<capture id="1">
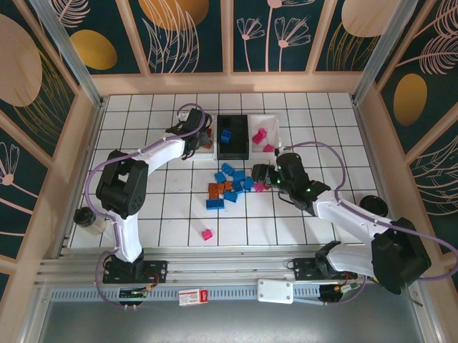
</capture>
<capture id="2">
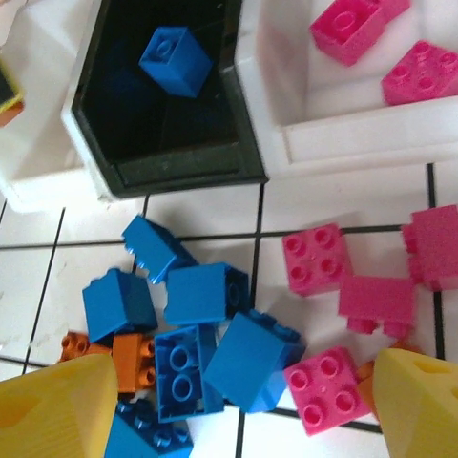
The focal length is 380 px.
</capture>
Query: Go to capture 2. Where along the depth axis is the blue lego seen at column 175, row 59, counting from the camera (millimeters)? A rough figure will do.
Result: Roughly 268 millimetres
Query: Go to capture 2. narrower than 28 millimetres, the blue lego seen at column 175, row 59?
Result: No
